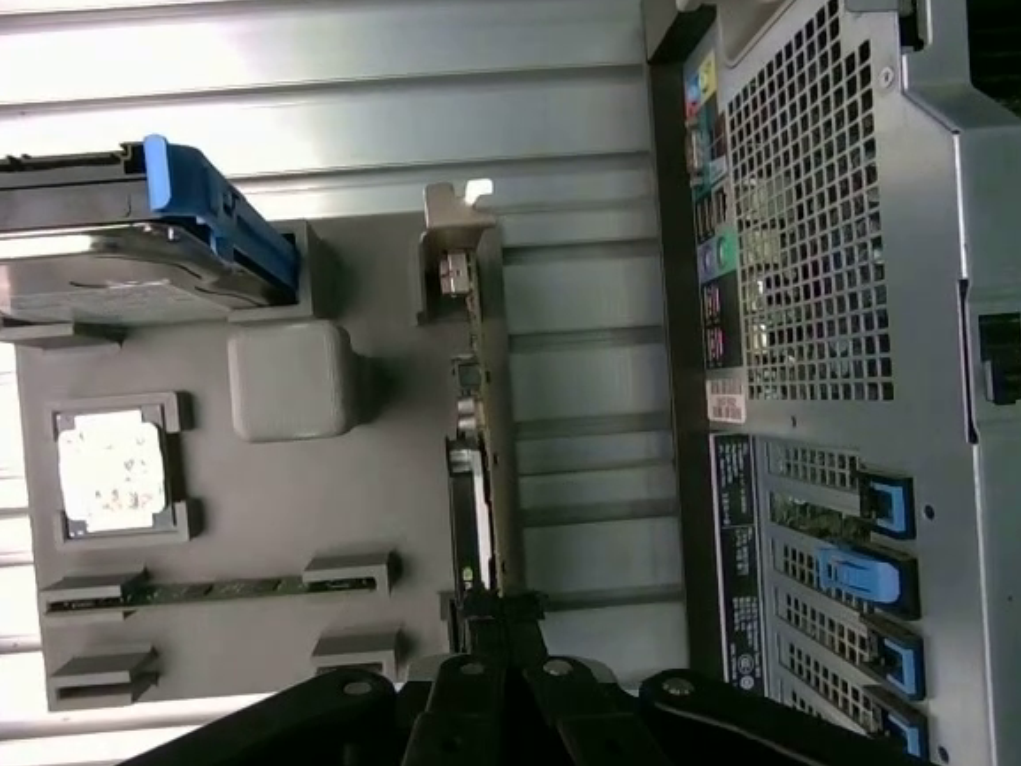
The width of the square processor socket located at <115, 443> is 4.9 cm.
